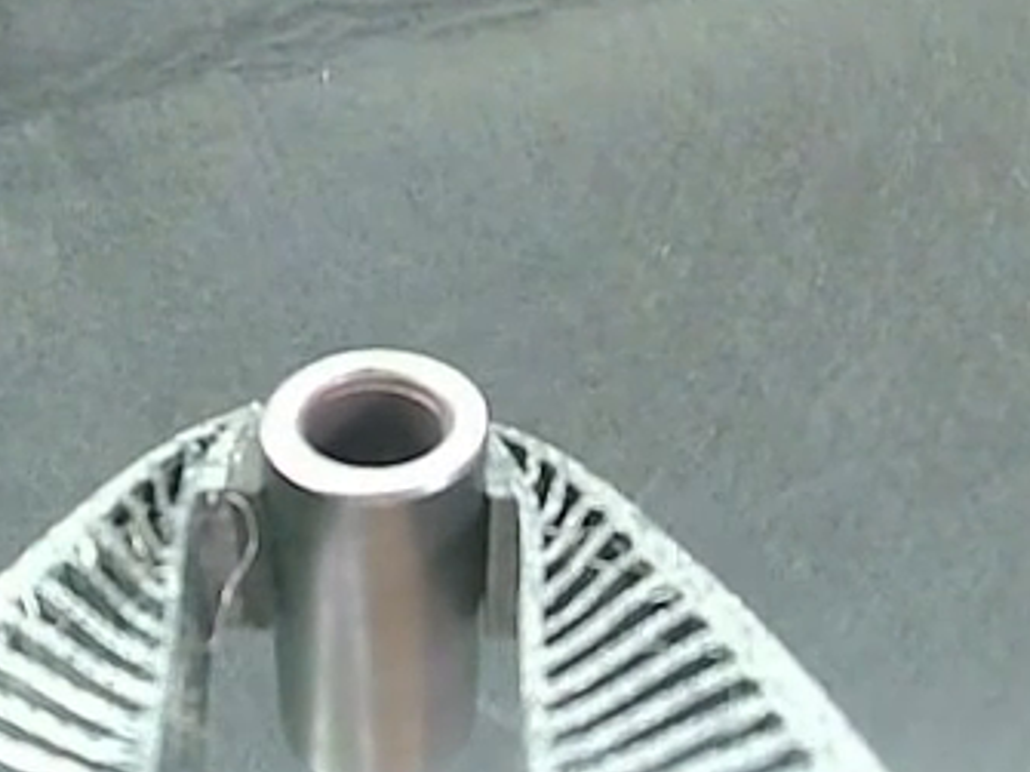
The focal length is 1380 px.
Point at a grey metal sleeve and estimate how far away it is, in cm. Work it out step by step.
Pixel: (370, 567)
Endpoints: (272, 570), (484, 570)
Apparent size = 484 − 272 = 212 px
Physical size ≈ 1.9 cm
Distance from the camera = focal length × physical size ÷ apparent size = 1380 × 1.9 ÷ 212 = 12.4 cm
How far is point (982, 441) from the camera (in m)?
0.36
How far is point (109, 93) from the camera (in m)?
0.33
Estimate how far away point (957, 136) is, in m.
0.41
